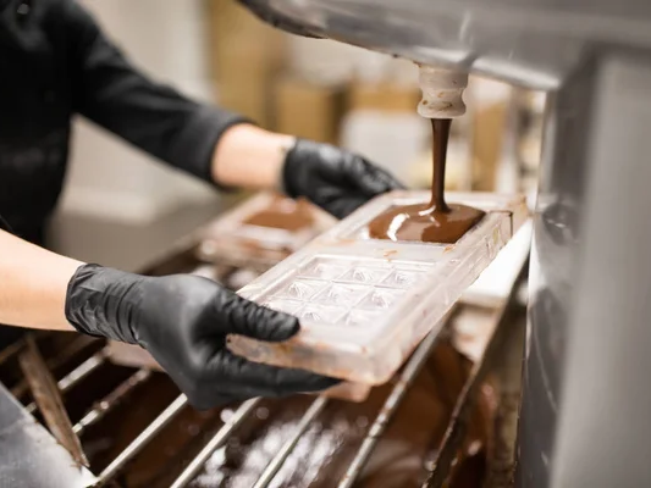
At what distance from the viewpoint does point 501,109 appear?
2.54 metres

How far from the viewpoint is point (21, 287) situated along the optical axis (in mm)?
672

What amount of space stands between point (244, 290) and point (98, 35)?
2.49 feet

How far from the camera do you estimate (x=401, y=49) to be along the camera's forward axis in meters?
0.58

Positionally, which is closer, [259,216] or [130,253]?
[259,216]

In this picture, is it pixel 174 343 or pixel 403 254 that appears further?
pixel 403 254

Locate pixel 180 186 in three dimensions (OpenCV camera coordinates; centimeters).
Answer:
(-77, -31, 373)

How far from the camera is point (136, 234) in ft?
10.9

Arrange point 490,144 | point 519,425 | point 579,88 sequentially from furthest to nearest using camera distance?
point 490,144 > point 519,425 > point 579,88

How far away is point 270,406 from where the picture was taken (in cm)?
97

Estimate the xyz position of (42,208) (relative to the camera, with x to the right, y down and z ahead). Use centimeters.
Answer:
(-47, -6, 118)

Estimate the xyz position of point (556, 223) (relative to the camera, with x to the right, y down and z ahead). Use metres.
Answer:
(0.19, -0.02, 0.56)

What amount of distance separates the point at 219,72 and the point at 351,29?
122 inches

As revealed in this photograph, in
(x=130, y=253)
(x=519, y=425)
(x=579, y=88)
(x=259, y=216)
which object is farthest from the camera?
(x=130, y=253)

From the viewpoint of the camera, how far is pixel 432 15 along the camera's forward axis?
526mm

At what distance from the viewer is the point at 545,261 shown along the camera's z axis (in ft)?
1.91

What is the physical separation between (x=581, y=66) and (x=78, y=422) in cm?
72

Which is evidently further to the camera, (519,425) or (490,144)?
(490,144)

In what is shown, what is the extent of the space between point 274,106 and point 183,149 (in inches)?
93.6

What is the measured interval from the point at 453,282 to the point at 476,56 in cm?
21

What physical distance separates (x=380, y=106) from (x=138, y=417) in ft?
7.89

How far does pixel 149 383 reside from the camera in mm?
1004

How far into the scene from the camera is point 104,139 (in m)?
3.41
